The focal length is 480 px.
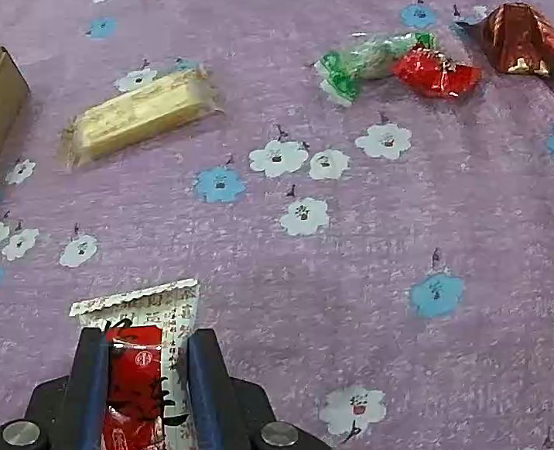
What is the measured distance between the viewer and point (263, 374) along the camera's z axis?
16.1 cm

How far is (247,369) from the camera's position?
0.163m

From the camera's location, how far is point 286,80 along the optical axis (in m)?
0.243

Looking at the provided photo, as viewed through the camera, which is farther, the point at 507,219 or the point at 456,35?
the point at 456,35

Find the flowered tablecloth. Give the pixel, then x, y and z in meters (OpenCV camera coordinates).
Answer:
[459, 227], at (0.073, 0.001, 0.178)

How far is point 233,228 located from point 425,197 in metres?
0.081

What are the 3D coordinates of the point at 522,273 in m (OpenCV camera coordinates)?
(0.094, 0.017, 0.161)

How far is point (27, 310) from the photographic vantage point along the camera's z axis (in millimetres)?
194

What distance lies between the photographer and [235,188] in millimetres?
211

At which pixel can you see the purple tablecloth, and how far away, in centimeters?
(459, 188), 18.7 centimeters

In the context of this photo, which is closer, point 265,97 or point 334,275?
point 334,275

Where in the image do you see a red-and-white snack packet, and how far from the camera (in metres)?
(142, 420), 0.107 metres

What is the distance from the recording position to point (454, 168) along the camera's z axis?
0.193 m

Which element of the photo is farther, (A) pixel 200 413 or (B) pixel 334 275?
(B) pixel 334 275

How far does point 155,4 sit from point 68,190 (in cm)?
17.7

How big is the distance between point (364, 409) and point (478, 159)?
0.369ft

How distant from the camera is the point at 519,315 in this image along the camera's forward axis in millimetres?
153

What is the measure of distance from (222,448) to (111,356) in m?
0.051

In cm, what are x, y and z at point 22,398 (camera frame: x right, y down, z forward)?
(-10.2, 7.5, 16.8)

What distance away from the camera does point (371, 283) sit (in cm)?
17.3
